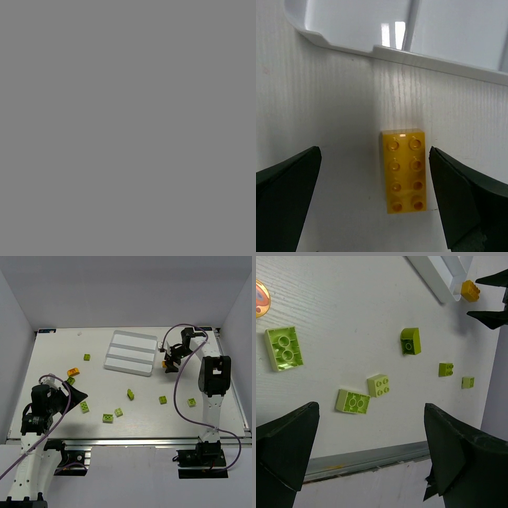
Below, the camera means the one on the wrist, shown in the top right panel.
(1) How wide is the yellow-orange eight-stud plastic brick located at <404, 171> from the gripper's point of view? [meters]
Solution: About 0.03 meters.
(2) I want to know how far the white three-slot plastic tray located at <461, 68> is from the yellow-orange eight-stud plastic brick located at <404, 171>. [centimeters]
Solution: About 8 centimeters.
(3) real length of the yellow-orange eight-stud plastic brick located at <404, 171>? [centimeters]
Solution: About 6 centimeters.
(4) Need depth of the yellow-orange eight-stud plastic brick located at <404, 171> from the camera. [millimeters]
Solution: About 155 millimeters.
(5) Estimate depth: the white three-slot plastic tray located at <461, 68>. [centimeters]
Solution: About 14 centimeters.
